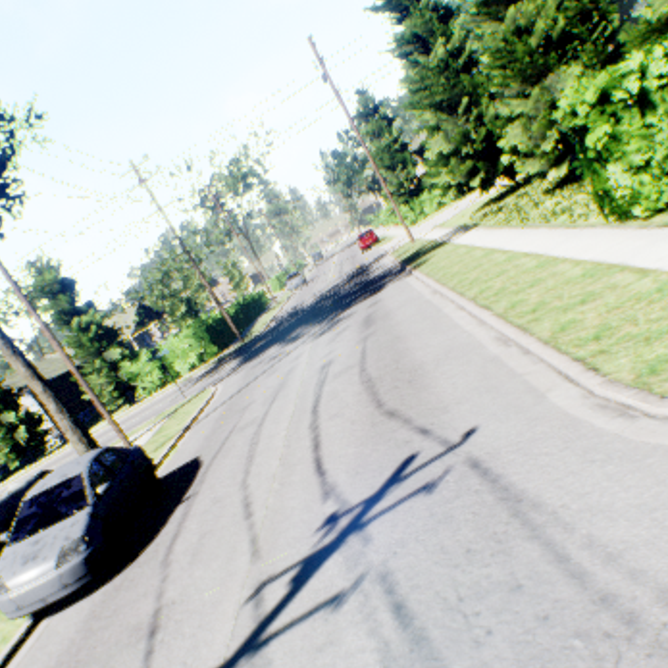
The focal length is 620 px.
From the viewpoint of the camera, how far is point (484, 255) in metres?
18.7

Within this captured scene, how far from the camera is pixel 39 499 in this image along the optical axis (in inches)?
424

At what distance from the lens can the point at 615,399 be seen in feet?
20.0

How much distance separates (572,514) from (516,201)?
2433 cm

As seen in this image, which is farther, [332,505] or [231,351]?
[231,351]

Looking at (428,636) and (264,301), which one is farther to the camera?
(264,301)

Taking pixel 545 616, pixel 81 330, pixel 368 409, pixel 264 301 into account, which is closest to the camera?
pixel 545 616

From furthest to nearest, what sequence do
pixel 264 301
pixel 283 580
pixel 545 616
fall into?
pixel 264 301, pixel 283 580, pixel 545 616

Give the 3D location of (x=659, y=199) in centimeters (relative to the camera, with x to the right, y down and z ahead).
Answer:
(627, -249, 1241)

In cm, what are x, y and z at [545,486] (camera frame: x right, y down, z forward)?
(188, 137, 532)

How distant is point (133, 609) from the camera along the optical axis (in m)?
7.75

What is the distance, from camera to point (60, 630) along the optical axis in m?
8.50

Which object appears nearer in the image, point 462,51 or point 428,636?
point 428,636

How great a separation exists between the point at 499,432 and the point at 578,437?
3.93 feet

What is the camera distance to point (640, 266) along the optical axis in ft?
31.4

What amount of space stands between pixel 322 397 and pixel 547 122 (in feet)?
45.8

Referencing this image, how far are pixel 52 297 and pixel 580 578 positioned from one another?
41241mm

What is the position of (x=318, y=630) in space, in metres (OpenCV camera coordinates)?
(-0.14, 2.59, 5.02)

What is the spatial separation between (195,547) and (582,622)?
638 cm

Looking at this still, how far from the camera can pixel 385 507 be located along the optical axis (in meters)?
6.64

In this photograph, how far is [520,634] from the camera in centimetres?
378

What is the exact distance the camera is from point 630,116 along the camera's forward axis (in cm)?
1168

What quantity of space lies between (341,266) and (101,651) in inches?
2080
